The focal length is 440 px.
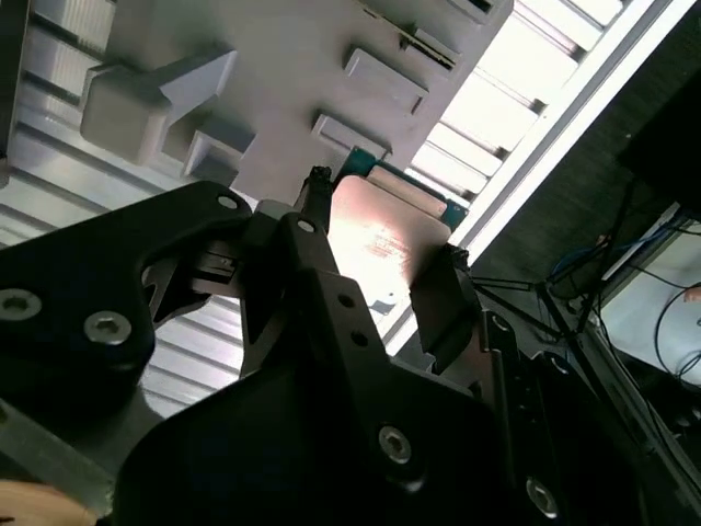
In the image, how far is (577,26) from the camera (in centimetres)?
27.9

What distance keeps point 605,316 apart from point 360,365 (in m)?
1.459

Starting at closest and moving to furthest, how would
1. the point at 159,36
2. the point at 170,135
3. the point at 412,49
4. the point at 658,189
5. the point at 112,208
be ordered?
the point at 412,49 < the point at 159,36 < the point at 170,135 < the point at 112,208 < the point at 658,189

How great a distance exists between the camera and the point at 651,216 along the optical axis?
121.2 cm

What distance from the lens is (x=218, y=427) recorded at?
6.1cm

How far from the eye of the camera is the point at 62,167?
1.106ft

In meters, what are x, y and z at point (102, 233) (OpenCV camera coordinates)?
(-0.045, -0.005, 0.080)

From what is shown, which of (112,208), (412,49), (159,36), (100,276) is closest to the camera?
(100,276)

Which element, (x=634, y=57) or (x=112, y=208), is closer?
(x=634, y=57)

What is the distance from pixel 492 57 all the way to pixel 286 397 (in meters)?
0.290

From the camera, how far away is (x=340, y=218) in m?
0.142

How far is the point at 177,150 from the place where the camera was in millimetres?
323

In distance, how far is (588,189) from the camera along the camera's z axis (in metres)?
1.242

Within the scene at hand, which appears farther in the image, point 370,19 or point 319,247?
point 370,19

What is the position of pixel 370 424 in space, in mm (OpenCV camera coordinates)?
(3, 24, 63)

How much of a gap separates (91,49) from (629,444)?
359mm

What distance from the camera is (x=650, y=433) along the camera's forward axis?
3.284 feet

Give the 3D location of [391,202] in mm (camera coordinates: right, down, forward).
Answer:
(14, -19, 139)

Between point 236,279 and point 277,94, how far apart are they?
0.745 feet

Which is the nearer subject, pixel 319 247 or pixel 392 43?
pixel 319 247

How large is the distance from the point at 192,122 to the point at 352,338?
0.928 feet

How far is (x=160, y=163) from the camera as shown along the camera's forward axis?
1.100 feet

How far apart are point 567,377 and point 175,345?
40.7 cm
